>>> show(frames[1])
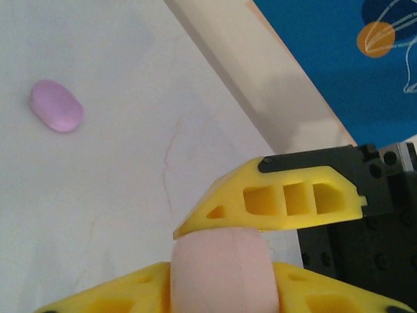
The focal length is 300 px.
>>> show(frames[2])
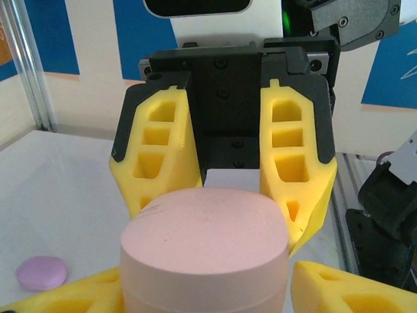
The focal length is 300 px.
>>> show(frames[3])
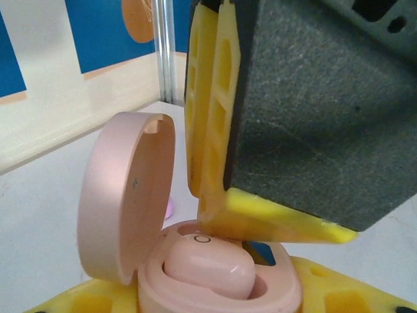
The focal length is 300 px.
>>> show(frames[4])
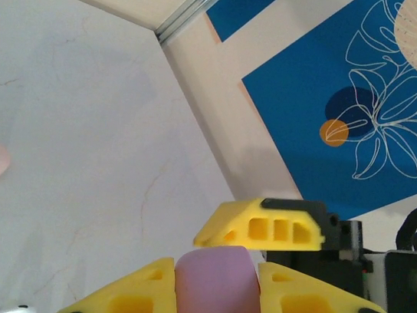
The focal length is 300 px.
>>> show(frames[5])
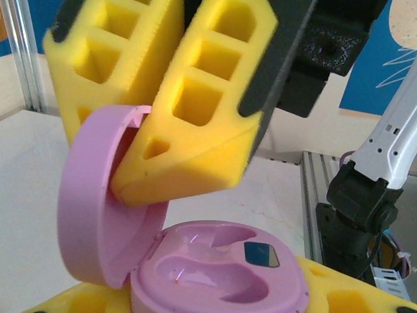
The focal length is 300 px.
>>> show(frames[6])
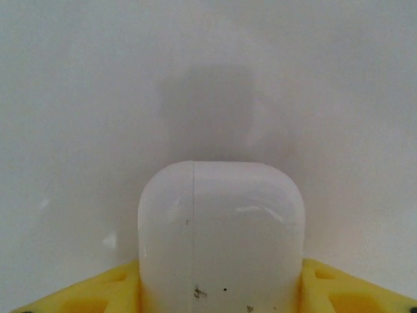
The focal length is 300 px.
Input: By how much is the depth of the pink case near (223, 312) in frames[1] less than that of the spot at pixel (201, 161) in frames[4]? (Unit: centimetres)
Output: 61.3 centimeters
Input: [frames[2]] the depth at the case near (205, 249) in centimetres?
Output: 6.0 centimeters
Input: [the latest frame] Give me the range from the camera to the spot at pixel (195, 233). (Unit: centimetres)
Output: 7.3 centimeters
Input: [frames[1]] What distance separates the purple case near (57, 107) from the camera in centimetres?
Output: 32.8 centimeters
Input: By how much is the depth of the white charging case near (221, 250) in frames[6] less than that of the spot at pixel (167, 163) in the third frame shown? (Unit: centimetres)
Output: 2.4 centimeters
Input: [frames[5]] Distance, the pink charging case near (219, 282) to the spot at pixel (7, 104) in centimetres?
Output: 87.2 centimeters
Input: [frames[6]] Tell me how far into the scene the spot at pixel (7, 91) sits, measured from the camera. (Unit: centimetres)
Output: 9.4 centimeters
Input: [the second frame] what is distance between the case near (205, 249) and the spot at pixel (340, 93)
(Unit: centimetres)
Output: 65.8 centimeters
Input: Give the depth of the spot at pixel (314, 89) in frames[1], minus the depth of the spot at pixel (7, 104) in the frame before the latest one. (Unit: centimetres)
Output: -13.8 centimeters
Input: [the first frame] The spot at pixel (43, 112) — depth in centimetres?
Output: 32.5 centimeters
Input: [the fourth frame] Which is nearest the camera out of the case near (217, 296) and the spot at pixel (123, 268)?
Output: the case near (217, 296)
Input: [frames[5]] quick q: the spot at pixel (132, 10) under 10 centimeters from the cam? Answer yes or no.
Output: yes
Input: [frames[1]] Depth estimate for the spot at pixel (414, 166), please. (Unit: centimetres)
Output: 12.0 centimeters
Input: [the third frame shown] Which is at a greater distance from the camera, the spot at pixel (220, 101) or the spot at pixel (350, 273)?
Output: the spot at pixel (350, 273)
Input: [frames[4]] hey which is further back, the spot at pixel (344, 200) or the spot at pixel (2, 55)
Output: the spot at pixel (344, 200)
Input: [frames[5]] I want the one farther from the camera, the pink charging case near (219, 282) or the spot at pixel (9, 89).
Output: the spot at pixel (9, 89)
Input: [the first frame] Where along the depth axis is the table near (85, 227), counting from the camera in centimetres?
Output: 30.9 centimeters
